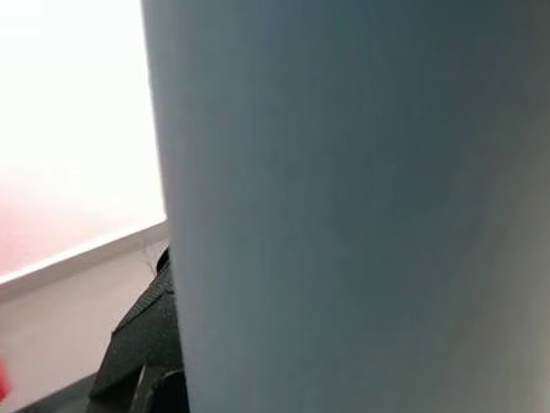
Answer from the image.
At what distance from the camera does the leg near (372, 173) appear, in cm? roughly 4.3 cm
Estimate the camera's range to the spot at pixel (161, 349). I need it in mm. roughly 70 mm
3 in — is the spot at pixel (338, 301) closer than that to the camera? yes
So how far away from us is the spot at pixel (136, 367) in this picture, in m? roughly 0.068 m
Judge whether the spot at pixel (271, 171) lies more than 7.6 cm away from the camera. no
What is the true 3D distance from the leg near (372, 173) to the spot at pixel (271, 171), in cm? roughly 0.9 cm
